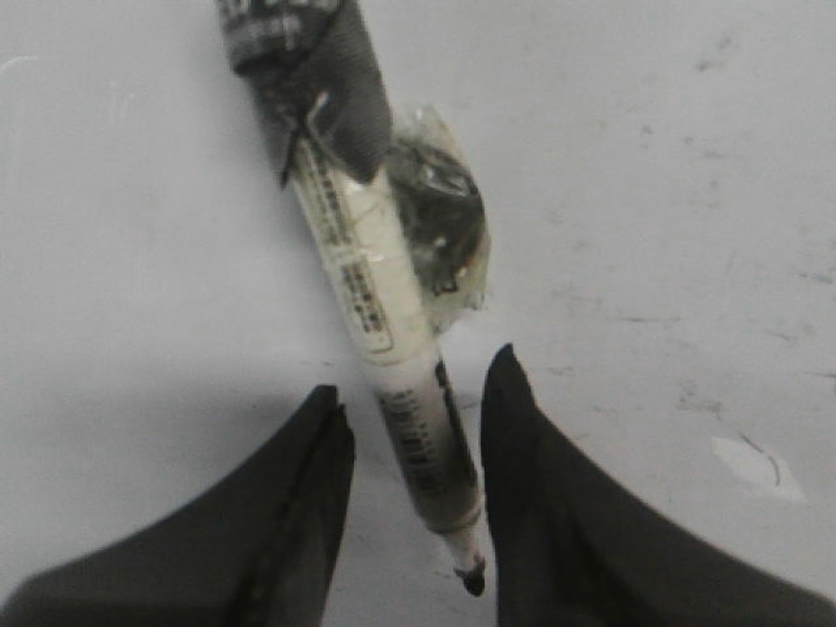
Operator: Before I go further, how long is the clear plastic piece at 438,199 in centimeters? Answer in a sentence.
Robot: The real-world length of the clear plastic piece at 438,199 comes to approximately 4.1 centimeters.
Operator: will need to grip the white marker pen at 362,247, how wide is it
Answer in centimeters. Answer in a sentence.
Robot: To fit around the white marker pen at 362,247, the fingers should spread 1.4 centimeters.
